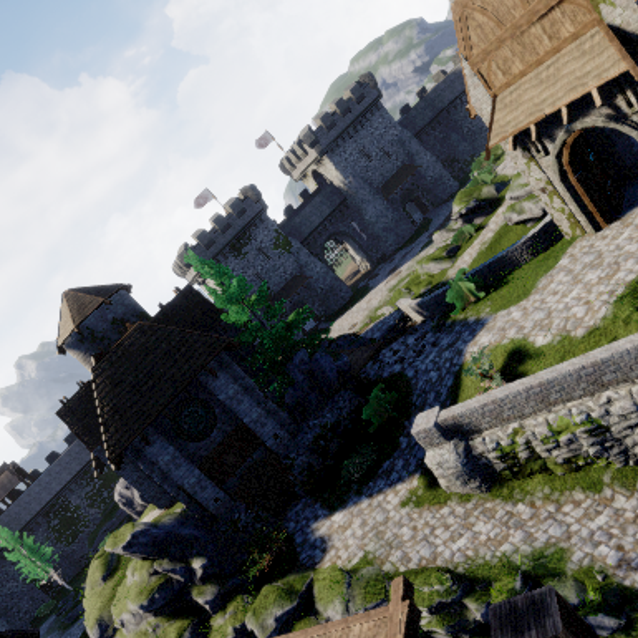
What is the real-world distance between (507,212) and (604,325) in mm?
17224

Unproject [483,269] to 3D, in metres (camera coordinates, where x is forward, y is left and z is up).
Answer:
(24.10, -7.09, 2.01)

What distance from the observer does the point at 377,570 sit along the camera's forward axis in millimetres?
16941

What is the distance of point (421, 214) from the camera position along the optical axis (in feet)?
238

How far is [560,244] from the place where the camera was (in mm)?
21706

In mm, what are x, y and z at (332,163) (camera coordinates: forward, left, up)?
(65921, -1329, 17810)

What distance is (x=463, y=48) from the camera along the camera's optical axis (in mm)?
19234

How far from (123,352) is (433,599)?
1587 cm

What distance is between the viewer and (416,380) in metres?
22.2

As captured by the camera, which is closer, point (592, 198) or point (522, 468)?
point (522, 468)

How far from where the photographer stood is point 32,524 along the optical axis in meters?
55.1

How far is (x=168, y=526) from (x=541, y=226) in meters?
20.1

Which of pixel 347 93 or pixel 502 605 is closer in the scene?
pixel 502 605

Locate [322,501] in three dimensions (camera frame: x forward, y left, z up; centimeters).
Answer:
(2195, -11, -788)

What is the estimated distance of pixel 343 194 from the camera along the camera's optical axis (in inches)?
2717

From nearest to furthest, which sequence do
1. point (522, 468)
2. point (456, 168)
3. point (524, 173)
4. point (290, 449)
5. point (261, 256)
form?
point (522, 468), point (524, 173), point (290, 449), point (261, 256), point (456, 168)

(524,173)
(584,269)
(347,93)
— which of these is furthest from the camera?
(347,93)

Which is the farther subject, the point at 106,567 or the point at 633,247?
the point at 106,567

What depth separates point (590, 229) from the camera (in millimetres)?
20239

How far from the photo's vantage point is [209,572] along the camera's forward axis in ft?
66.7

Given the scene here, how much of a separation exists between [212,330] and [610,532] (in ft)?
83.4

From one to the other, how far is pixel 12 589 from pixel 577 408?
6318 centimetres

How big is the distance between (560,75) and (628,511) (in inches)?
495
